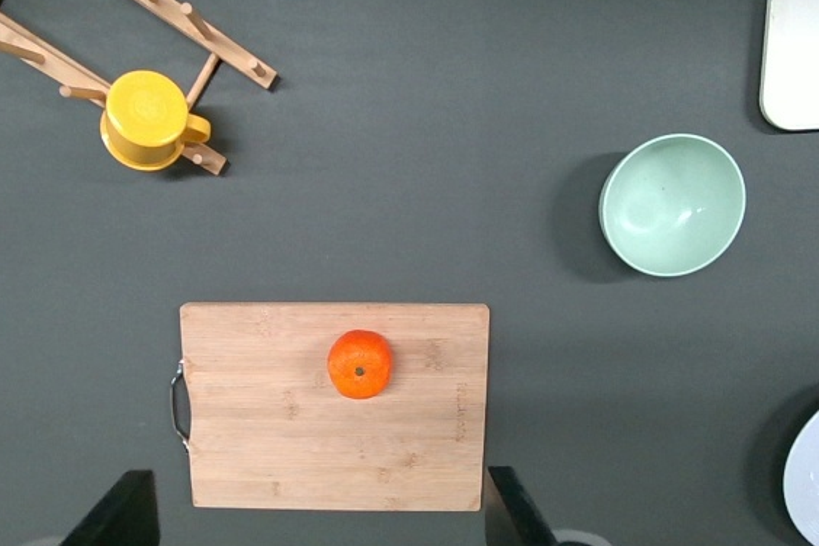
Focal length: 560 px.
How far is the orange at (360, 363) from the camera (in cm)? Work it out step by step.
Actual size ≈ 7.0 cm
Opposite edges: (360, 330), (360, 398)
Apparent size = 398 − 330 = 68 px
Depth = focal length × actual size ÷ apparent size = 560 × 7.0 ÷ 68 = 57.6 cm
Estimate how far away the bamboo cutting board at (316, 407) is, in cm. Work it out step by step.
Actual size ≈ 32.3 cm
Opposite edges: (190, 407), (484, 407)
Apparent size = 484 − 190 = 294 px
Depth = focal length × actual size ÷ apparent size = 560 × 32.3 ÷ 294 = 61.5 cm
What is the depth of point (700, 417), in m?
0.620
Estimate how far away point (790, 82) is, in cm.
55.3
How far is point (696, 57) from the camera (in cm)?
55.7
